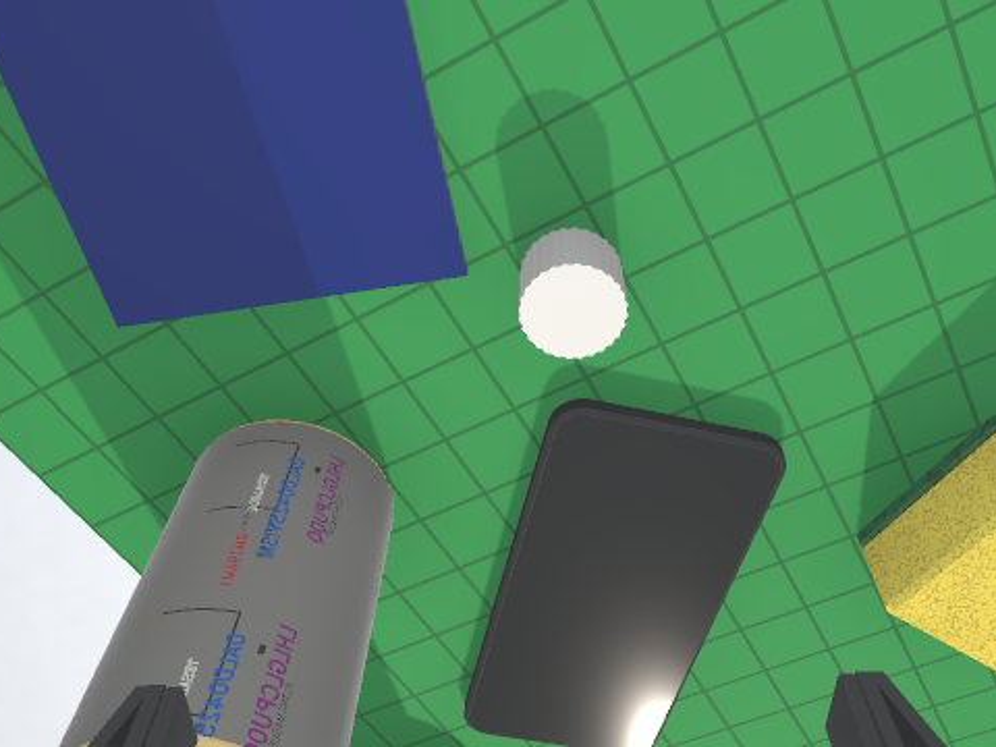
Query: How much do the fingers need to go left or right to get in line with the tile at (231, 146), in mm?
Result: Should be 72 millimeters to the left.
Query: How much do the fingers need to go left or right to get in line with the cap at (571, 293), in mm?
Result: Should be 16 millimeters to the right.
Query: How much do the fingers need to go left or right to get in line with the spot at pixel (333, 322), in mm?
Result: Should be 52 millimeters to the left.
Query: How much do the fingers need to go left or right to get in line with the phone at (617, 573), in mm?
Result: Should be 35 millimeters to the right.
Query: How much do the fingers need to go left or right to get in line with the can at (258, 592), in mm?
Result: Should be 64 millimeters to the left.
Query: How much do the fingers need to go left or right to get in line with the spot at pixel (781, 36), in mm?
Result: Should be 68 millimeters to the right.
